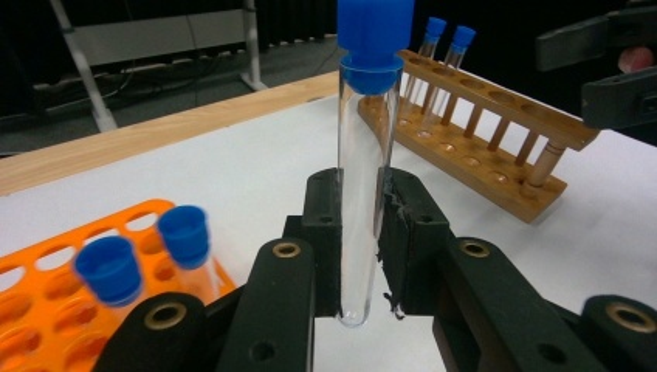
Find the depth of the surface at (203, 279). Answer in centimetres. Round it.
13

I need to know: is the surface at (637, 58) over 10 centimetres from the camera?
yes

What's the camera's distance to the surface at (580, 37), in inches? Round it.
9

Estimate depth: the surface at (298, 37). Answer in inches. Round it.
94

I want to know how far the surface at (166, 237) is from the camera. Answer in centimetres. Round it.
11

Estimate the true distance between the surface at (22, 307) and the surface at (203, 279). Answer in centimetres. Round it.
11

